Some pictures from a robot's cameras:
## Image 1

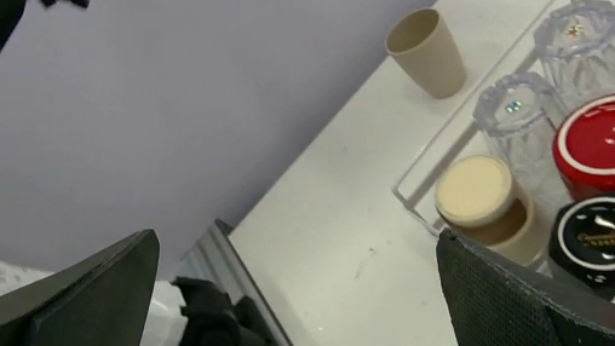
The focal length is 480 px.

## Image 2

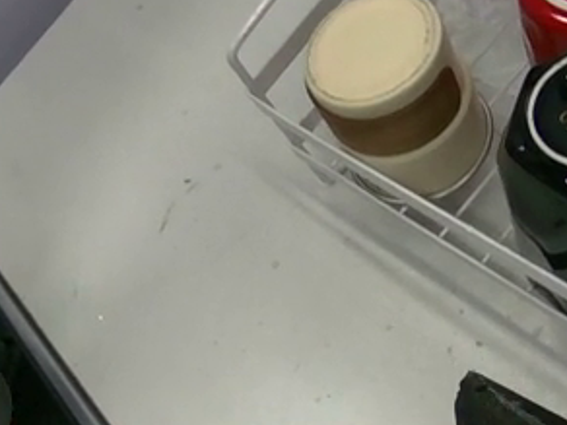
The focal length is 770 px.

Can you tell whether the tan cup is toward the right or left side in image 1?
right
